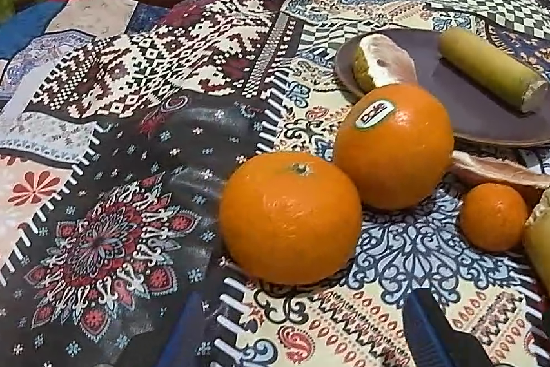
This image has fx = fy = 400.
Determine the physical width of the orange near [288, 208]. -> Approximately 2.4in
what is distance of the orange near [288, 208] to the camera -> Approximately 6.1in
